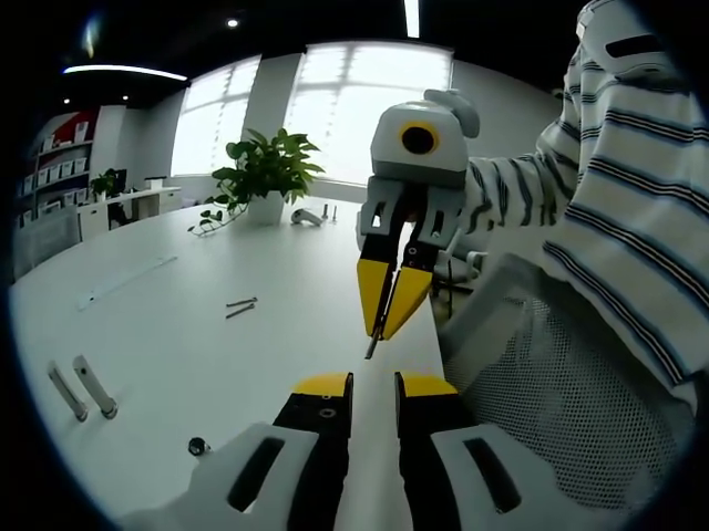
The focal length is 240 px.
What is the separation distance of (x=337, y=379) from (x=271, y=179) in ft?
2.48

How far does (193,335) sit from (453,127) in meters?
0.35

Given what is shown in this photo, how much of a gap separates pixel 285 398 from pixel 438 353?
0.661 feet

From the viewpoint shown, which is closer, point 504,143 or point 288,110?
point 504,143

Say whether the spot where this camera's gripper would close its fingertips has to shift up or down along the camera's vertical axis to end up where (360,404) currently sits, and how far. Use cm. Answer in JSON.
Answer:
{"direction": "down", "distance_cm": 7.2}

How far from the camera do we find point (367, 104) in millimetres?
2026

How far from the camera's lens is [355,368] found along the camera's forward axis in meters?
0.25

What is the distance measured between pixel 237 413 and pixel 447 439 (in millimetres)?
193

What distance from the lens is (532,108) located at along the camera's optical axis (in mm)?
1658

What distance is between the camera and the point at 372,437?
167 mm

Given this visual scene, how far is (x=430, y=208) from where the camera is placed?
0.17 m

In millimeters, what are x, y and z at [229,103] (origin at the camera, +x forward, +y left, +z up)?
(2175, 1940, 2308)

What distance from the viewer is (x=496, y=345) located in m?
0.25

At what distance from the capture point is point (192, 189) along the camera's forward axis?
8.543 feet

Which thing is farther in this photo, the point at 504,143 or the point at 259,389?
the point at 504,143

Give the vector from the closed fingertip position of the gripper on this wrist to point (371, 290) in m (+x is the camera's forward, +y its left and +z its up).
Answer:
(0.028, 0.003, 0.046)

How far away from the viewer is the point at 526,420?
0.15m

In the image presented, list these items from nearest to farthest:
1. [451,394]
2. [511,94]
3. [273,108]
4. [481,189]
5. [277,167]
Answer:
1. [451,394]
2. [481,189]
3. [277,167]
4. [511,94]
5. [273,108]

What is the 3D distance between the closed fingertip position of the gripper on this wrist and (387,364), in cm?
15.7

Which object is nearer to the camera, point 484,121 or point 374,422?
point 374,422

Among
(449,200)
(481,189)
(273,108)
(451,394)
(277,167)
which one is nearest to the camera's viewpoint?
(451,394)

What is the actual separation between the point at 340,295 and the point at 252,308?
152 mm

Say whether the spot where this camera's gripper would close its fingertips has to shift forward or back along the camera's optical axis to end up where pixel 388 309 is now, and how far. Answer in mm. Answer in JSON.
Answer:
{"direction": "forward", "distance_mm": 23}

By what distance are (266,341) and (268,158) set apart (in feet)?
2.22

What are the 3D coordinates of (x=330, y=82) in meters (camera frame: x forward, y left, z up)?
(1.961, 0.443, 2.094)

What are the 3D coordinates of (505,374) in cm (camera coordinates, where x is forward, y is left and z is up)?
(21.1, -15.0, -11.6)

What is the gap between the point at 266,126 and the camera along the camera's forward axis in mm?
2182
